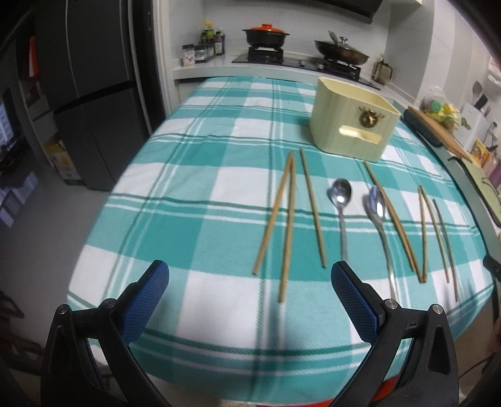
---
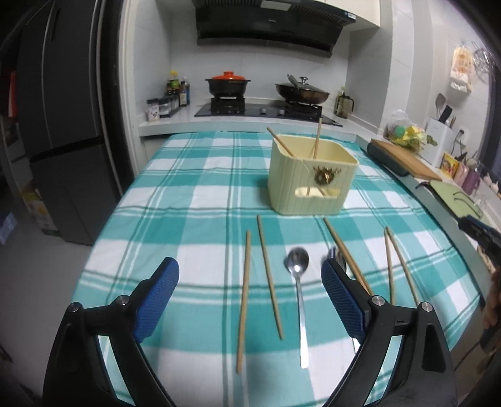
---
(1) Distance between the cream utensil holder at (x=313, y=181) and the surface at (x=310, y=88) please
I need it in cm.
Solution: 80.6 cm
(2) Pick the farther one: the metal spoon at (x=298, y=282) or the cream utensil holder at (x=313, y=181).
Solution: The cream utensil holder
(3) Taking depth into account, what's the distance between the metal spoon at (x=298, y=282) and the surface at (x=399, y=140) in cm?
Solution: 99.8 cm
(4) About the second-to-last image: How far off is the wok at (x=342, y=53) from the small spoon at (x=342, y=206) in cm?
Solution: 92.6 cm
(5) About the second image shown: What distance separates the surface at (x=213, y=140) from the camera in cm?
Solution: 69.5 cm
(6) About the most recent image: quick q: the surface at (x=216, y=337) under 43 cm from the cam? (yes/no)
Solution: Yes
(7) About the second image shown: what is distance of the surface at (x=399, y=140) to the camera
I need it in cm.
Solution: 75.9 cm
